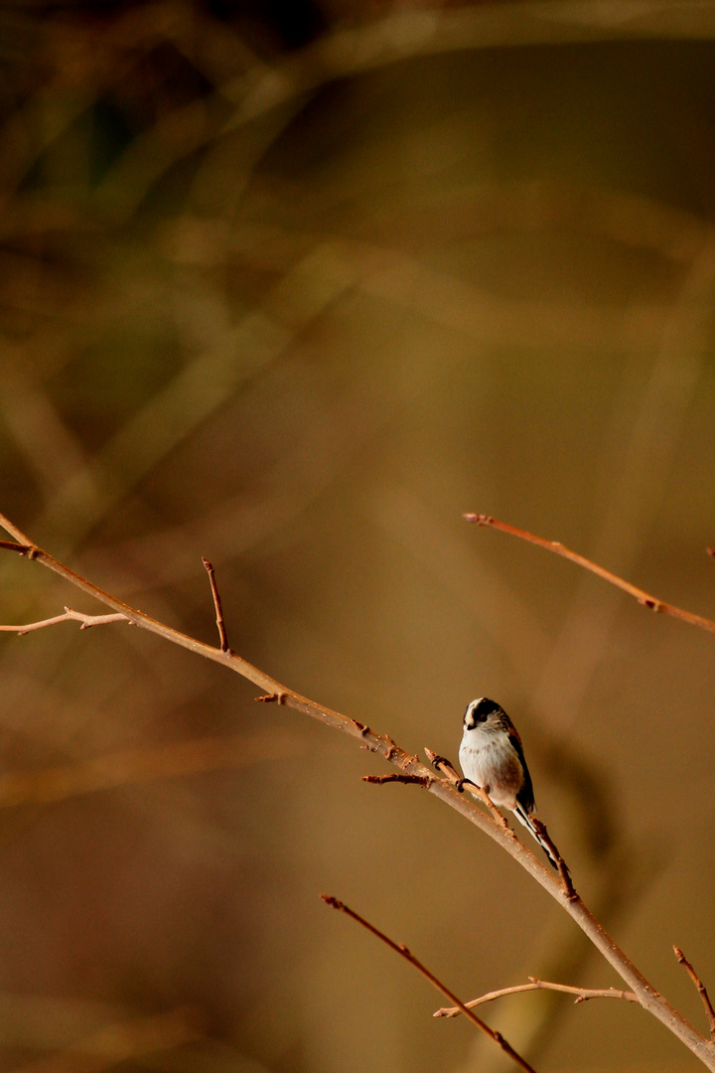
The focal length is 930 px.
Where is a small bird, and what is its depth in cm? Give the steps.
Location: (498, 763)
Opposite edges: (472, 700), (553, 866)
Size in pixels = √((553 − 472)² + (866 − 700)²) = 185 px
Actual size ≈ 12.2 cm
Distance = focal length × actual size / size in pixels = 930 × 12.2 / 185 = 61.3 cm
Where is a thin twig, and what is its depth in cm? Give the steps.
Location: (537, 988)
Opposite edges: (432, 1015), (632, 992)
Size in pixels = √((632 − 432)² + (1015 − 992)²) = 201 px
Actual size ≈ 13.2 cm
Distance = focal length × actual size / size in pixels = 930 × 13.2 / 201 = 61.1 cm
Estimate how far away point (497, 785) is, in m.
0.603
